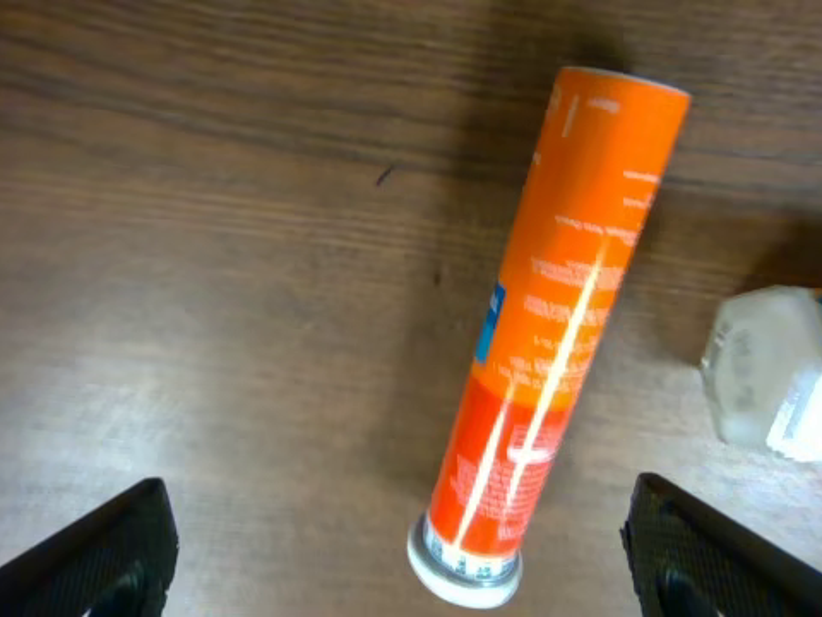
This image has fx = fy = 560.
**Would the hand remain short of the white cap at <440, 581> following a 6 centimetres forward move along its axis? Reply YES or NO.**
NO

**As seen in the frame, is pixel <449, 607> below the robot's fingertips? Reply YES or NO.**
YES

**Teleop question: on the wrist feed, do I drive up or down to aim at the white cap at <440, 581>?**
down

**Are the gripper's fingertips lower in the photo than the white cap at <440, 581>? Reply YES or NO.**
NO

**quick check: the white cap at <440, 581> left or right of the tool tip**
right

